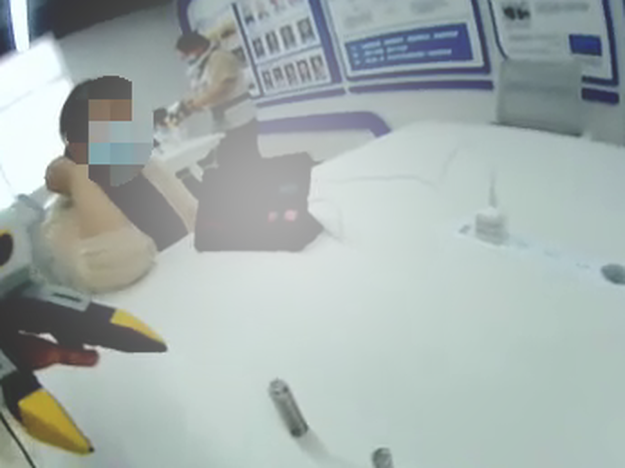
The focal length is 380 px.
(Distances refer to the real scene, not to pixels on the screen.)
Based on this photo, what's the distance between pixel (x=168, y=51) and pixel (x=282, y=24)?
6.1 feet

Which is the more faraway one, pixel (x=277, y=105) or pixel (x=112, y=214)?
Pixel (x=277, y=105)

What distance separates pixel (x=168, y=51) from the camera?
13.1 feet

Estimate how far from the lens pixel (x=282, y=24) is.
9.5 feet

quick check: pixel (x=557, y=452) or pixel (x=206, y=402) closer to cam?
Pixel (x=557, y=452)

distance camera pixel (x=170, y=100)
13.5 feet

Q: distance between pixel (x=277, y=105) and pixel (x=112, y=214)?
10.4 feet

